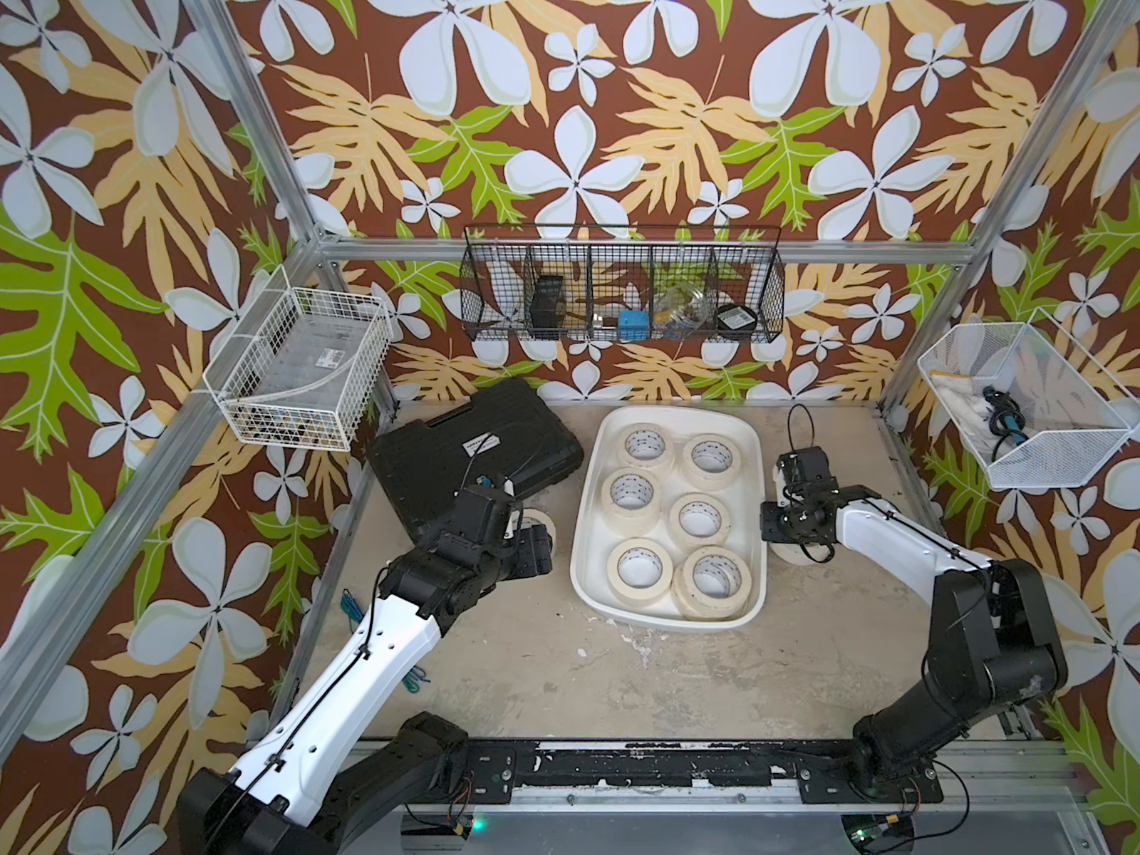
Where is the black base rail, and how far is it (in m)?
(767, 772), 0.757 m
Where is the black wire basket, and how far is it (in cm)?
(725, 283), 100.4 cm
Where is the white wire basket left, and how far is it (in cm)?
(305, 368), 80.2 cm
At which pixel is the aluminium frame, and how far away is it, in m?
(494, 826), 0.766 m
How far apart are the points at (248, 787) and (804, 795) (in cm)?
68.4
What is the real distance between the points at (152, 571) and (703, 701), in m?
0.758
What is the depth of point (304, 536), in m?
0.933
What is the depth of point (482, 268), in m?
0.968
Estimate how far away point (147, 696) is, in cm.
60.7
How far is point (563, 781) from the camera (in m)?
0.751
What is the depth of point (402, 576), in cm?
52.5
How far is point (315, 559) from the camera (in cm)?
97.7
